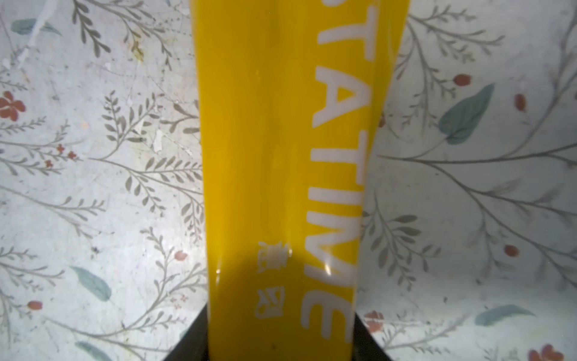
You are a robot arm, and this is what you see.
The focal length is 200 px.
Input: What is the depth value of point x=412, y=347 (inches)? Roughly is fine.
Output: 4 inches
Input: Depth of point x=69, y=163 from the viewer (inches)? Roughly is fine.
Output: 4 inches
Input: What's the front-to-back distance from point x=179, y=347 to point x=483, y=110, relative to the camera (inches)? Roughly is fine.
Output: 2 inches
Input: Compute the depth of point x=92, y=344 in camera coordinates. Give it in inches. Roughly is fine.
Output: 4 inches
Input: Range to point x=136, y=263 (inches)? Roughly is fine.
Output: 4 inches
Input: Depth of point x=410, y=273 from the viewer (inches)? Roughly is fine.
Output: 4 inches
